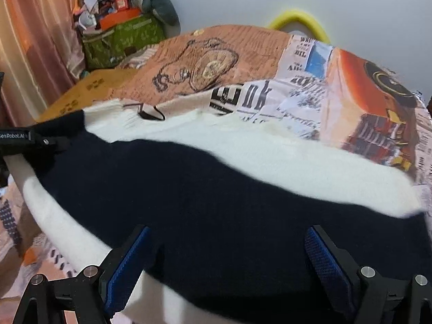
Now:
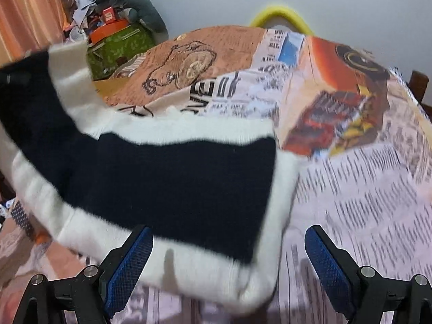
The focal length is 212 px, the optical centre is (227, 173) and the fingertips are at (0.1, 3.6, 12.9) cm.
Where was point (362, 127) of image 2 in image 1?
[403, 165]
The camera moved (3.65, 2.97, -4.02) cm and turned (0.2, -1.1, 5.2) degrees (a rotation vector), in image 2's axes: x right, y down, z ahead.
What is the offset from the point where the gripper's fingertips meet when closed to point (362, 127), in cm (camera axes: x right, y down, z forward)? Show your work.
In image 1: (403, 165)
Lens distortion: too large to triangulate
Depth by eye ≈ 21.2 cm
Right of the camera ≈ 16.1 cm
Down from the camera ≈ -5.5 cm
Offset = (right, down, depth) − fingertips = (16.1, -5.5, 21.2) − (0.1, 3.6, 12.9) = (16.0, -9.1, 8.3) cm
Between the fingers? no
